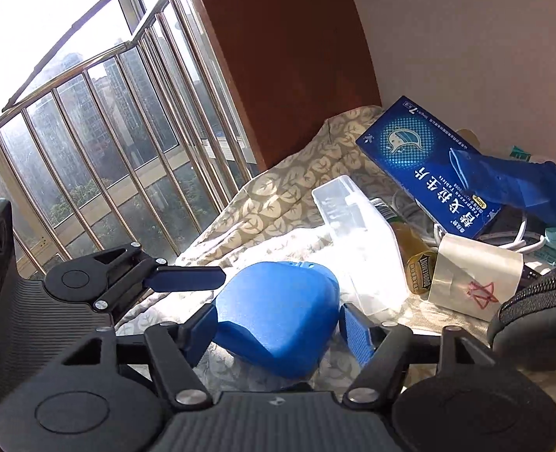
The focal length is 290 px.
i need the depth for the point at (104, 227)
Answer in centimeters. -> 112 cm
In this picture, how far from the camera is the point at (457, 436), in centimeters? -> 4 cm
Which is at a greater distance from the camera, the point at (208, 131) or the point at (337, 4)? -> the point at (208, 131)
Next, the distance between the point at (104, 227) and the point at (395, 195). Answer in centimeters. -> 123 cm
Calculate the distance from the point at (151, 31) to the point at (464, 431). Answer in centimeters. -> 114 cm
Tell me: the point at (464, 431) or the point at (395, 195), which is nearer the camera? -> the point at (464, 431)
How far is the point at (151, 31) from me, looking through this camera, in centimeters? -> 78 cm
